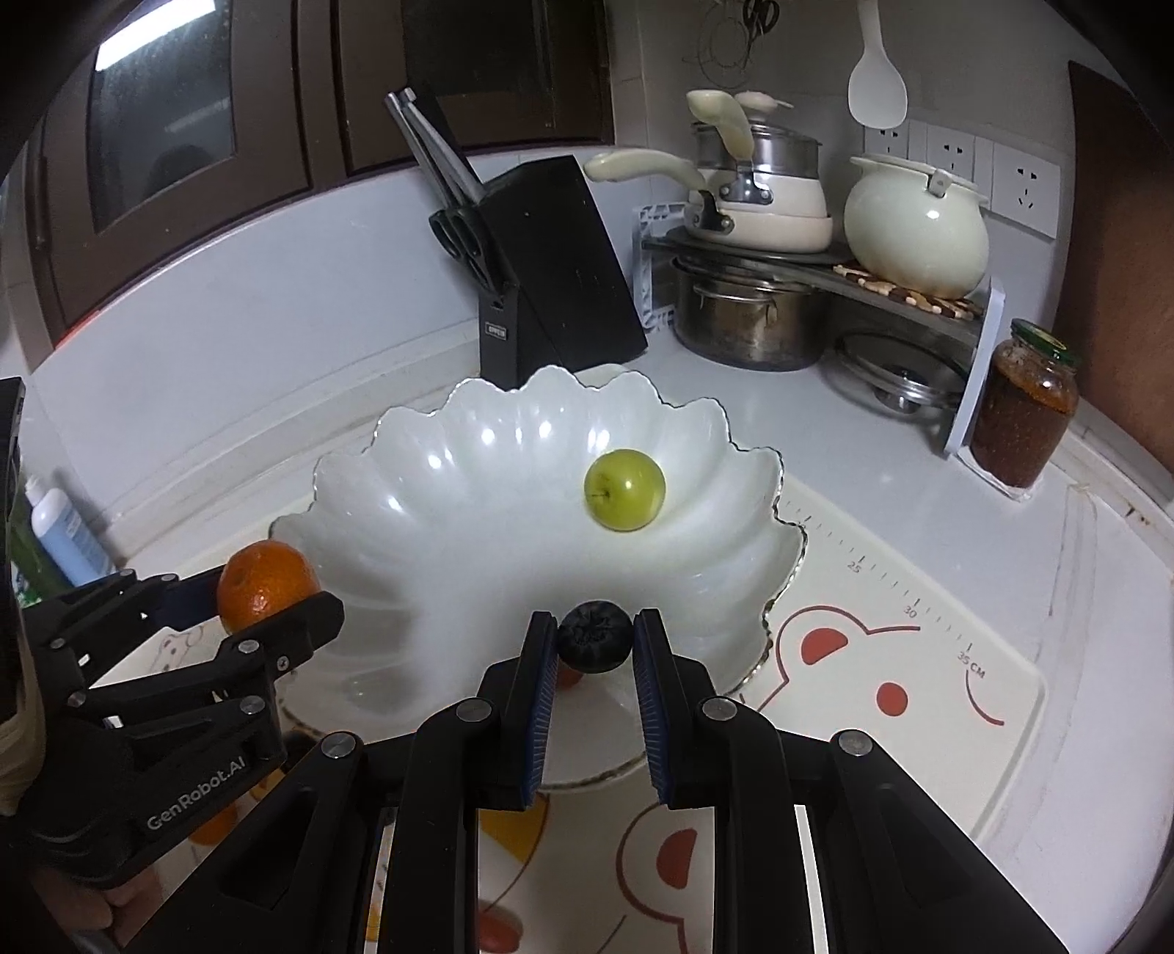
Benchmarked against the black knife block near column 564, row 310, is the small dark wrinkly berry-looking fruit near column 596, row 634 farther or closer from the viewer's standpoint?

closer

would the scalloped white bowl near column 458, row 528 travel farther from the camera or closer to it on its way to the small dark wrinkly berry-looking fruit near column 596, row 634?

closer

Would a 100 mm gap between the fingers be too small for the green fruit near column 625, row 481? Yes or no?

No.

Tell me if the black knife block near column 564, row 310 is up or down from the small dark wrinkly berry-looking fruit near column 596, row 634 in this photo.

up

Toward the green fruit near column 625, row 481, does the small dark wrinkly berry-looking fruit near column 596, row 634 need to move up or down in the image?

up

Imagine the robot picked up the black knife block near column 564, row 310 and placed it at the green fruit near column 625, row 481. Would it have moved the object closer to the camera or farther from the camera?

closer

